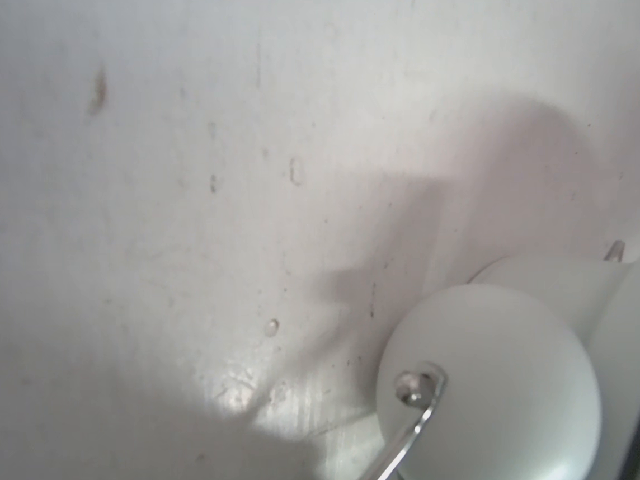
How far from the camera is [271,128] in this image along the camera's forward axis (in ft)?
0.231

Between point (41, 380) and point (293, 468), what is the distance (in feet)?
0.202

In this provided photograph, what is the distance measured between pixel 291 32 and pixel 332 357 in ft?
0.213

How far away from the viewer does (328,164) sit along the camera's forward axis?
79 millimetres

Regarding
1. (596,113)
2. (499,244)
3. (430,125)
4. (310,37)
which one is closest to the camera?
(310,37)

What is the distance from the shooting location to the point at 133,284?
5.9cm

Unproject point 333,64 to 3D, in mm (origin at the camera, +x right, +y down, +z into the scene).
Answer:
(2, -31, 76)

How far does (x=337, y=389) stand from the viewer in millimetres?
94

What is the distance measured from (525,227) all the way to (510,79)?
0.048 meters

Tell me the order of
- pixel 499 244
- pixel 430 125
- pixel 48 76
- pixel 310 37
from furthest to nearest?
pixel 499 244
pixel 430 125
pixel 310 37
pixel 48 76

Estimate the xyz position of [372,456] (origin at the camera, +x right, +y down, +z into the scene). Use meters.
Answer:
(0.016, 0.061, 0.109)

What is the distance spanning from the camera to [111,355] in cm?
5.8

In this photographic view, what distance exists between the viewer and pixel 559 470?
0.078 meters

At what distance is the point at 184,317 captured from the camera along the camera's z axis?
0.214 feet

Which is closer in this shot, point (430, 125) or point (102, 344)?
point (102, 344)

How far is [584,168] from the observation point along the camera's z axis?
16.6 centimetres

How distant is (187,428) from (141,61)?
0.061 metres

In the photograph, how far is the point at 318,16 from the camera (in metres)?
0.073

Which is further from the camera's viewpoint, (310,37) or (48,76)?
(310,37)

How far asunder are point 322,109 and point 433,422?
0.068 m

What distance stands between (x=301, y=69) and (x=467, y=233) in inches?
2.69

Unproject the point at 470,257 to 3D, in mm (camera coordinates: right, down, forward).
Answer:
(45, 6, 117)
